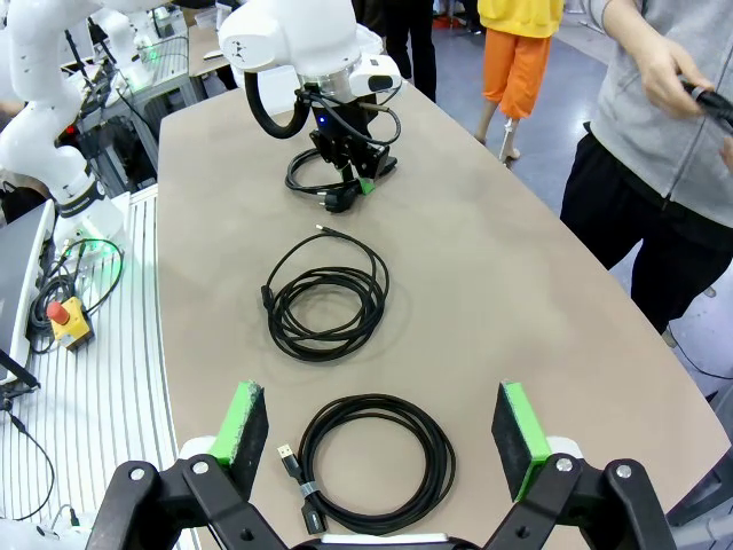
the surface at <149, 146> camera range (metres) = 1.768
far object the surface at <53, 361> vs the desk @ <515, 264> = surface at <53, 361>
depth reading for the surface at <103, 253> (metres) = 0.848
the surface at <189, 253> observed depth (metres) = 0.615
Euclidean distance the desk @ <515, 264> to the surface at <369, 380> (metres) = 0.254
measured depth of the surface at <132, 189> (metres) = 2.092
